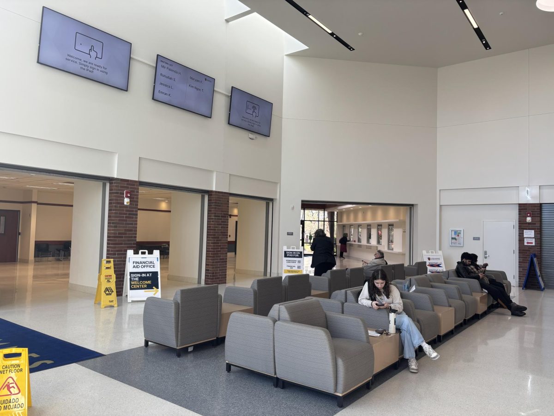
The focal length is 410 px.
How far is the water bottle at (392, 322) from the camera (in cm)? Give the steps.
Opposite edges: (392, 309), (392, 334)
Physical size ≈ 28.0 cm
Apparent size = 334 - 309 = 25 px
Depth = focal length * physical size / apparent size = 410 * 28.0 / 25 = 459.2 cm
